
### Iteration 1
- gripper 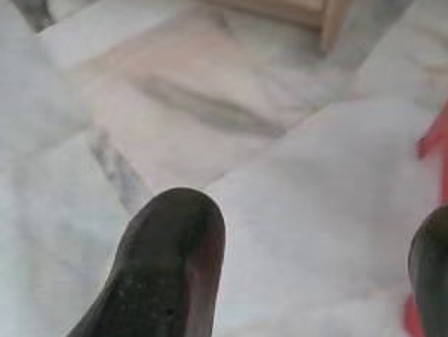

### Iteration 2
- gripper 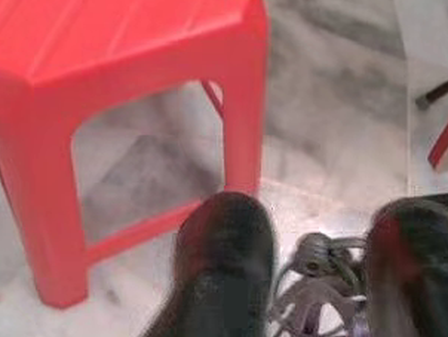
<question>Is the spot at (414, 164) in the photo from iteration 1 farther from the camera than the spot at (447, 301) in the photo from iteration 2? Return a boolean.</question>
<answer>True</answer>
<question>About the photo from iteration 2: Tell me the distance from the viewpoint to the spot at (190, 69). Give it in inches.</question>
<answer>Around 22 in</answer>
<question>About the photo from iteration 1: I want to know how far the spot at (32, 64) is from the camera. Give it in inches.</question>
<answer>Around 40 in</answer>
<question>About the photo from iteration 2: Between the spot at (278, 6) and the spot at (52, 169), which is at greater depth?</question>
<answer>The spot at (278, 6)</answer>
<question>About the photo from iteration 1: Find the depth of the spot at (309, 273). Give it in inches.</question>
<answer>Around 31 in</answer>
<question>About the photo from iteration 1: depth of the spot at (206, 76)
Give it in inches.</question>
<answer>Around 39 in</answer>
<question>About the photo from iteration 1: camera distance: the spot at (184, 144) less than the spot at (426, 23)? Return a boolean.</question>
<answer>True</answer>
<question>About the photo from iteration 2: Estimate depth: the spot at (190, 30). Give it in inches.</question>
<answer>Around 21 in</answer>
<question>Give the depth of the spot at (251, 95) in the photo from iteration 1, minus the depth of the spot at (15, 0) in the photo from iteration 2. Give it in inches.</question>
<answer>17 in</answer>
